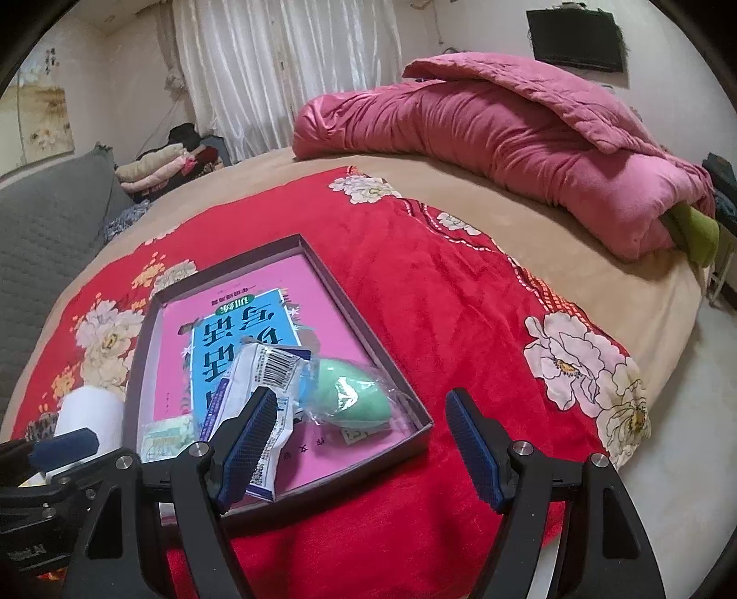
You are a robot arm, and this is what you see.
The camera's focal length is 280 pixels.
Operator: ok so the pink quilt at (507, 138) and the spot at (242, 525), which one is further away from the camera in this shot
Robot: pink quilt at (507, 138)
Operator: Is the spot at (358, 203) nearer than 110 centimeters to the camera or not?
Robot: yes
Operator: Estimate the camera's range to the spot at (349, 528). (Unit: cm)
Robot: 12.9
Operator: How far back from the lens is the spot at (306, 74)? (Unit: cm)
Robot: 194.5
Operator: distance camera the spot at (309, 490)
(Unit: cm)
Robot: 13.3
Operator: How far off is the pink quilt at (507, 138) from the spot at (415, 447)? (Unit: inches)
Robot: 21.0
